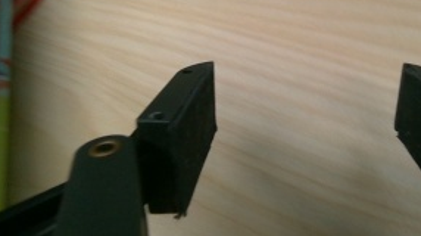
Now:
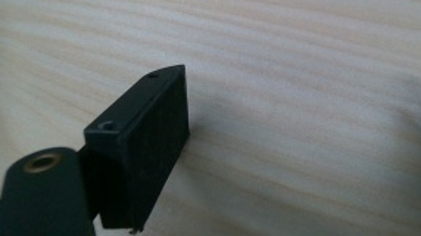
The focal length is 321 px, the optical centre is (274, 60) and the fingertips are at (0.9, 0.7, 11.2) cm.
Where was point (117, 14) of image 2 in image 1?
[178, 31]
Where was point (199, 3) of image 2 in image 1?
[244, 24]
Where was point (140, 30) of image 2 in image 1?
[197, 45]
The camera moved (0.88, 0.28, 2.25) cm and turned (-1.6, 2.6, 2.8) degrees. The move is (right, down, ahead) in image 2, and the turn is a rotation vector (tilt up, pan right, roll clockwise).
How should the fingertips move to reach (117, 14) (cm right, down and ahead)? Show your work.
Match in image 1: (178, 31)
Lens distortion: small
With the camera's turn undone = (178, 31) rotated by (1.6, -2.6, -2.8) degrees = (160, 27)
Shift in x = 160 - 117 = 43 px
Pixels from centre = 160 - 274 = -114 px
Depth = (focal length * move right - pixels from centre * move ahead) / shift = (321 * 0.88 - (-114) * 2.25) / 43 = (282.48 - (-256.5)) / 43 = 538.98 / 43 = 12.5 cm
Right of the camera = (x - centre x) * depth / focal length = (117 - 274) * 12.5 / 321 = -6.1 cm
Down from the camera = (y - centre y) * depth / focal length = (14 - 60) * 12.5 / 321 = -1.8 cm
From the fingertips = (right, down, depth) - fingertips = (-6.1, -1.8, 12.5) - (0.9, 0.7, 11.2) = (-7.0, -2.5, 1.3) cm
Between the fingers? no
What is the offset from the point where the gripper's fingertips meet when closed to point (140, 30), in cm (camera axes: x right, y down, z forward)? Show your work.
Match in image 1: (197, 45)
Lens distortion: small
With the camera's turn undone = (197, 45) rotated by (1.6, -2.6, -2.8) degrees = (180, 40)
Shift in x = 180 - 140 = 40 px
Pixels from centre = 180 - 274 = -94 px
Depth = (focal length * move right - pixels from centre * move ahead) / shift = (321 * 0.88 - (-94) * 2.25) / 40 = (282.48 - (-211.5)) / 40 = 493.98 / 40 = 12.3 cm
Right of the camera = (x - centre x) * depth / focal length = (140 - 274) * 12.3 / 321 = -5.1 cm
Down from the camera = (y - centre y) * depth / focal length = (30 - 60) * 12.3 / 321 = -1.1 cm
From the fingertips = (right, down, depth) - fingertips = (-5.1, -1.1, 12.3) - (0.9, 0.7, 11.2) = (-6.0, -1.8, 1.1) cm
Between the fingers? no
